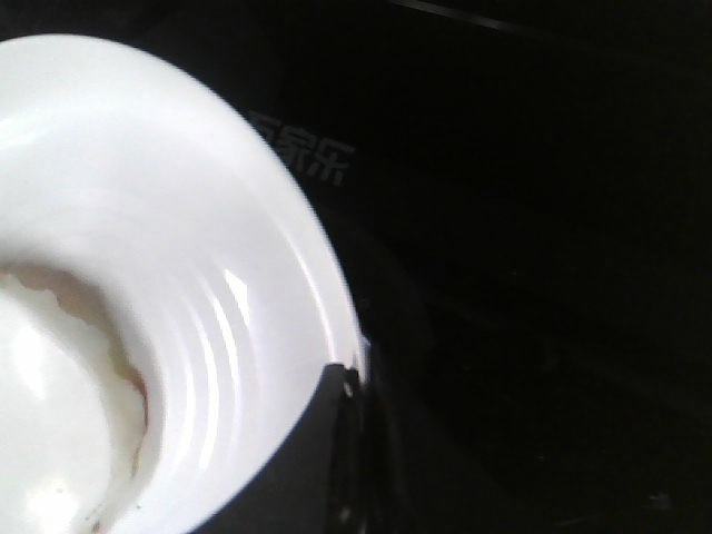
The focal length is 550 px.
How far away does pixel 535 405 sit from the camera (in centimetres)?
16.6

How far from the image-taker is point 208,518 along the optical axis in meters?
0.136

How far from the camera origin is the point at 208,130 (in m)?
0.136

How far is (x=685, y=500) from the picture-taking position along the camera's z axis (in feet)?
0.499

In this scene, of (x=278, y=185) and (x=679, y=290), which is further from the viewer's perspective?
(x=679, y=290)

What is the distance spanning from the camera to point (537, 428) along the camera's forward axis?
0.165 meters

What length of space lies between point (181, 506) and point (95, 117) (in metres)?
0.100

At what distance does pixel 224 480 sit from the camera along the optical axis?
0.137m

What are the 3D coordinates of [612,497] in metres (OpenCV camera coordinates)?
(0.074, 0.069, 0.157)

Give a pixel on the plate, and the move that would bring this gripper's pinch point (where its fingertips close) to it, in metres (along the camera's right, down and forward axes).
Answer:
[200,223], offset (-0.042, -0.040, 0.024)

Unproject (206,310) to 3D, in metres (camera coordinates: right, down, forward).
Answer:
(-0.038, 0.015, 0.142)

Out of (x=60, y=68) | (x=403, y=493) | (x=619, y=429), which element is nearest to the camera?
(x=403, y=493)

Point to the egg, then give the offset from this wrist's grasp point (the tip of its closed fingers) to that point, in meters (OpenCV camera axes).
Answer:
(51,423), offset (-0.081, 0.012, 0.027)

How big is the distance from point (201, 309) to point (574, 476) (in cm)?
11.6

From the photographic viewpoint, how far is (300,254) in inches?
5.19

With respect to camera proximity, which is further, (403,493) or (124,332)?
(124,332)

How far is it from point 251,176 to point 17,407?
0.286 ft

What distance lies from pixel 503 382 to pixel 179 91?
0.405 feet

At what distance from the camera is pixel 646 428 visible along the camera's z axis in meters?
0.158
